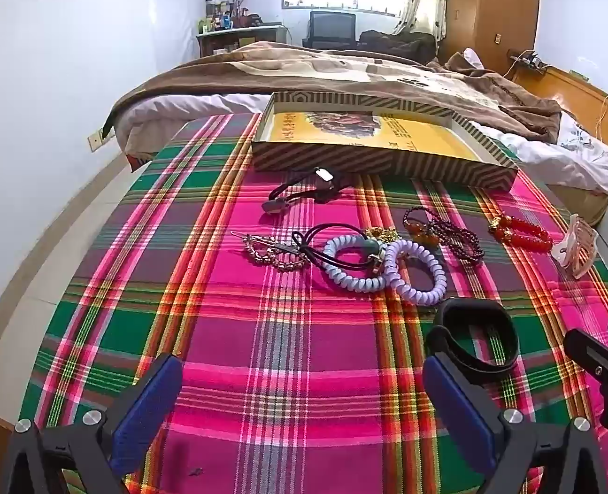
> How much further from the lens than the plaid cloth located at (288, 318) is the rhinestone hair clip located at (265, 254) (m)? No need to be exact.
~0.04 metres.
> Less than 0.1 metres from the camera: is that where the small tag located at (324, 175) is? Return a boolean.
False
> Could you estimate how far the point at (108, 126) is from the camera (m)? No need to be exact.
~0.72 metres.
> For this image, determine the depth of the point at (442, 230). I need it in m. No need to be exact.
~0.23 metres.
